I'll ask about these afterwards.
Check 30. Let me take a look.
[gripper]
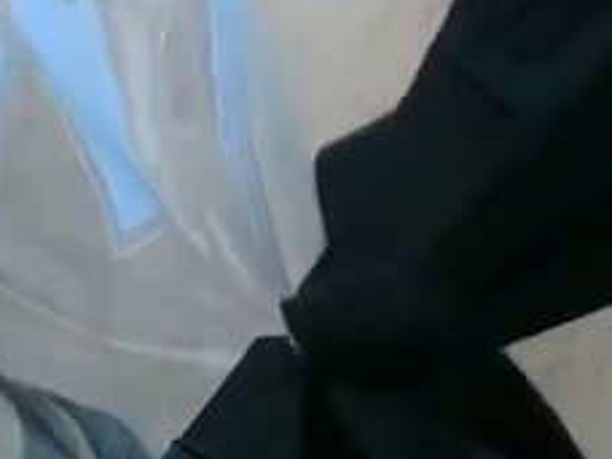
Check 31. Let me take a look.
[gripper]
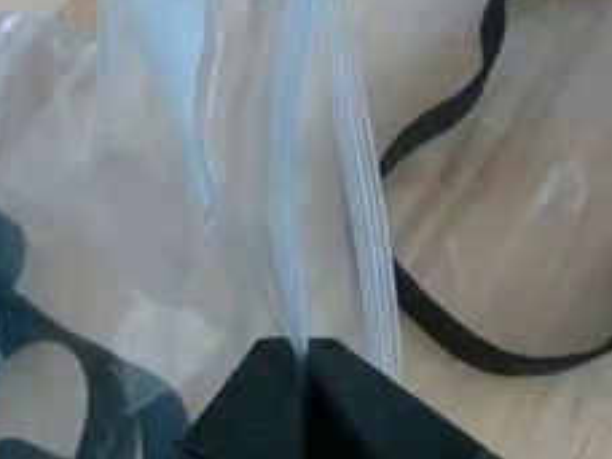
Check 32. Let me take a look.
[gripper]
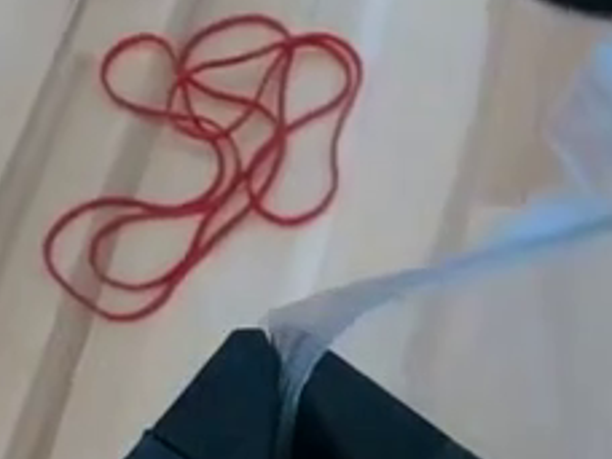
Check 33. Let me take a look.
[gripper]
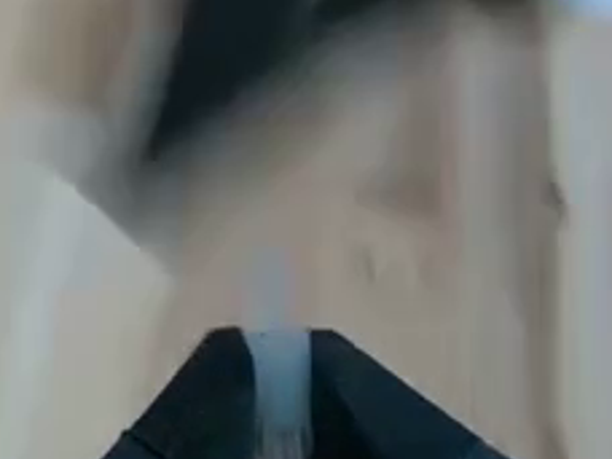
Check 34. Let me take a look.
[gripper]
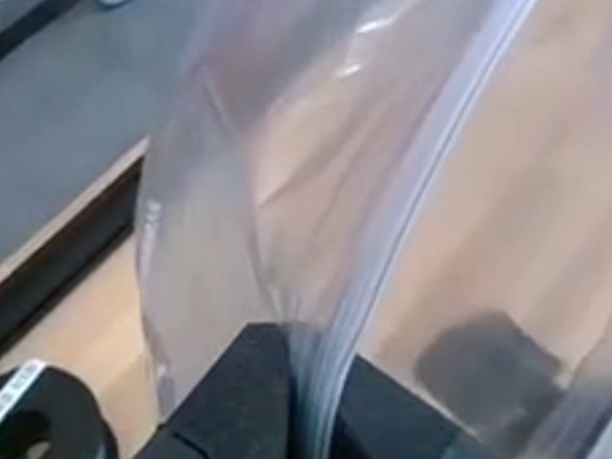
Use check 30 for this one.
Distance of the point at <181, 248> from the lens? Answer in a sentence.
The point at <181, 248> lies at roughly 205 mm from the camera.
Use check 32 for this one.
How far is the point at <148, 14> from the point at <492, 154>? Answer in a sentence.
As the crow flies, the point at <148, 14> to the point at <492, 154> is 151 mm.
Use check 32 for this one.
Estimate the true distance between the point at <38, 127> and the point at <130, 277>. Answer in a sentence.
In the real scene, the point at <38, 127> and the point at <130, 277> are separated by 80 mm, point to point.
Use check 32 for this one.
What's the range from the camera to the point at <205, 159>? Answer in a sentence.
In camera coordinates, the point at <205, 159> has a depth of 324 mm.
